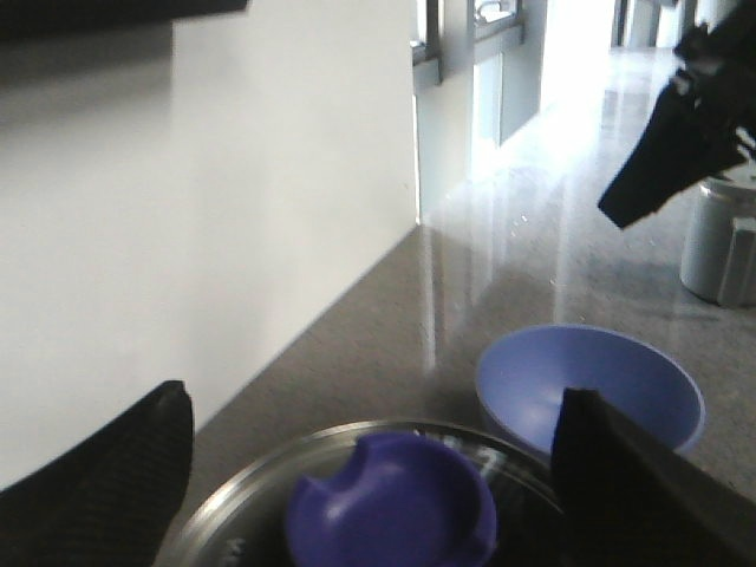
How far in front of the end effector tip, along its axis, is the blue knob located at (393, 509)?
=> Approximately 4.2 centimeters.
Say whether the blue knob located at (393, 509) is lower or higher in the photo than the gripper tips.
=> Lower.
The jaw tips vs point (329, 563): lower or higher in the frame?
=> Higher.
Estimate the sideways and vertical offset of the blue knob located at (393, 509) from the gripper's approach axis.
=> Right: 0.6 centimeters, down: 6.1 centimeters.
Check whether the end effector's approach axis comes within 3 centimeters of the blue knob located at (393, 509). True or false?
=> False.
